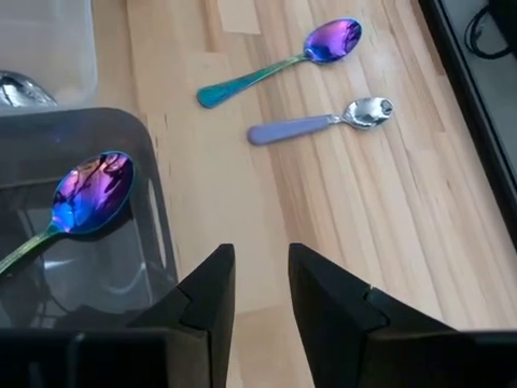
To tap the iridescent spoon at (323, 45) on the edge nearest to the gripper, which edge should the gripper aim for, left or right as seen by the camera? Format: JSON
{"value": "left"}
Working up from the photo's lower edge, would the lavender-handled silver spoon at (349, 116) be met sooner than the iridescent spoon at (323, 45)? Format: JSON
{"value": "yes"}
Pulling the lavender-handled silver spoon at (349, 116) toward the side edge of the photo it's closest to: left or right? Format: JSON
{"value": "right"}
